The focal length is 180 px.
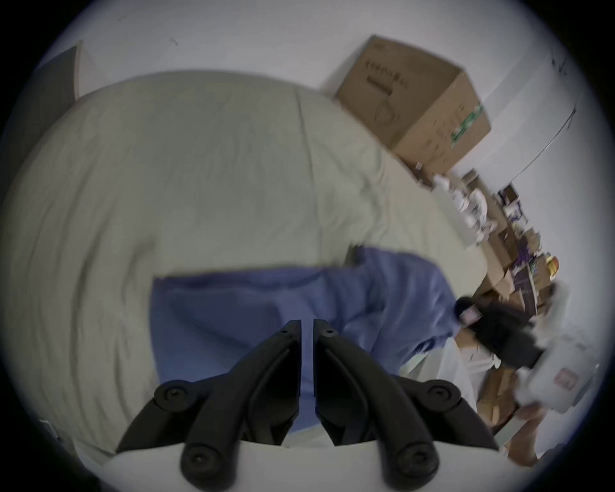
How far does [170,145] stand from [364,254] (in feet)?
1.209

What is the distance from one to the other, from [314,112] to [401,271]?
592 mm

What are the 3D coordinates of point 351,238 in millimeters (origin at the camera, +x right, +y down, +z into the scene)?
(67, -13, 273)

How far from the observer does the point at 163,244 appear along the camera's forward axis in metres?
0.161

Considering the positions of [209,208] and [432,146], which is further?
[432,146]

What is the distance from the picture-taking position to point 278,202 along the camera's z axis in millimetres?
252

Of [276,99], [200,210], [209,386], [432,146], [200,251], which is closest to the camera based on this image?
[209,386]

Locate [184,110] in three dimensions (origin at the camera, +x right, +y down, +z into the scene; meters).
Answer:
(-0.297, -0.328, 0.291)

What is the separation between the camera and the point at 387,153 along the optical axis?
582 millimetres

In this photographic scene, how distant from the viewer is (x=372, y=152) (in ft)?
1.679

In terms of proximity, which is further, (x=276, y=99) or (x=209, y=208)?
(x=276, y=99)

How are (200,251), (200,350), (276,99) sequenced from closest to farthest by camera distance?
(200,350) → (200,251) → (276,99)

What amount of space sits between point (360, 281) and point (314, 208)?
0.432 feet

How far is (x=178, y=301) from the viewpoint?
0.446 ft

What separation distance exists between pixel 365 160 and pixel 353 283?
391 mm

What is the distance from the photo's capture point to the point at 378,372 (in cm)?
5.7

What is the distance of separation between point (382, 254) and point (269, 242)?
0.503ft

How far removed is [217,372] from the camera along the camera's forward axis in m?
0.121

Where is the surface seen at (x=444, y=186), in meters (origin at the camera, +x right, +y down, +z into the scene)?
(0.553, -0.245, 0.579)

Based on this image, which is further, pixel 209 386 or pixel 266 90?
pixel 266 90

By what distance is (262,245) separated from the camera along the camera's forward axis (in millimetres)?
211

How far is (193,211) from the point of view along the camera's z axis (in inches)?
7.65

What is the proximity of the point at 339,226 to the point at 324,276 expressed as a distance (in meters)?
0.103
